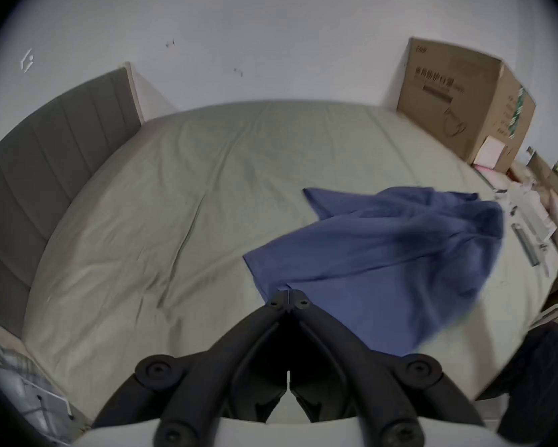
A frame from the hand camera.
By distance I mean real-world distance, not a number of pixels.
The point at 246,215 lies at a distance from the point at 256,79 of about 0.825 m.
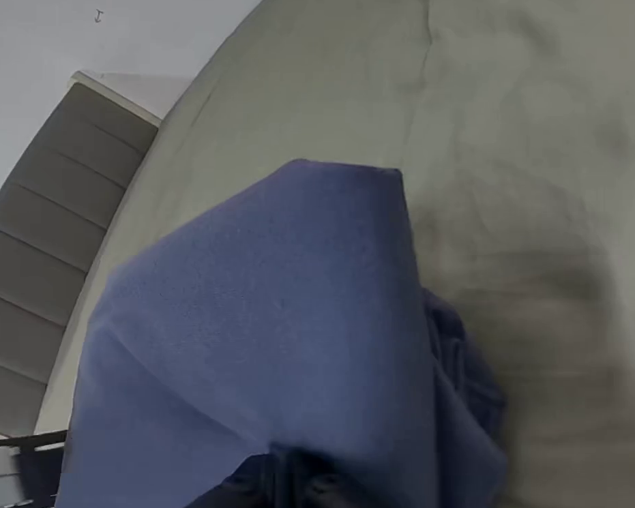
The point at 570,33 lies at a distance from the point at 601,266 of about 0.109 m.
